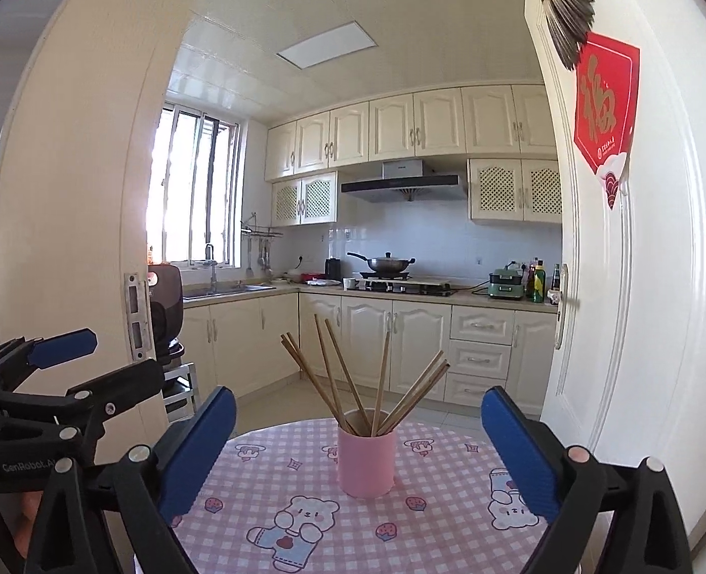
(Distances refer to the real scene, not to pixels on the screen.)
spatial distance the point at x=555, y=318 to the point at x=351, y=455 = 167.8 centimetres
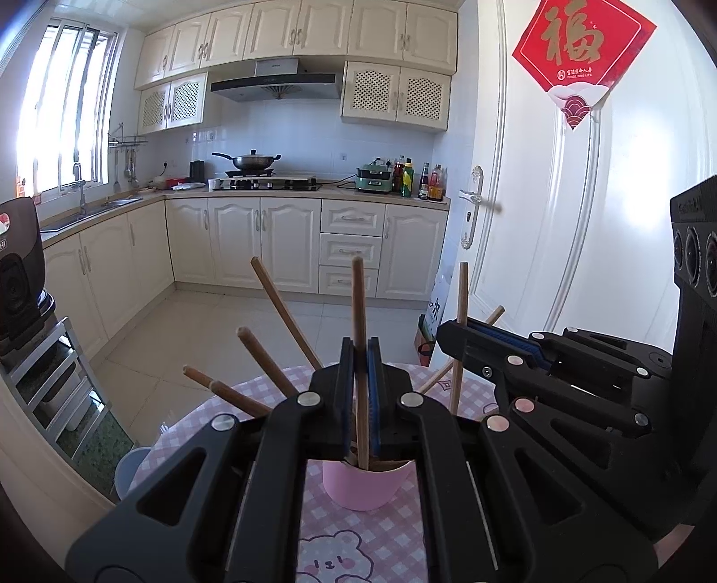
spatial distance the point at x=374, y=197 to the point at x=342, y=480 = 162.5 centimetres
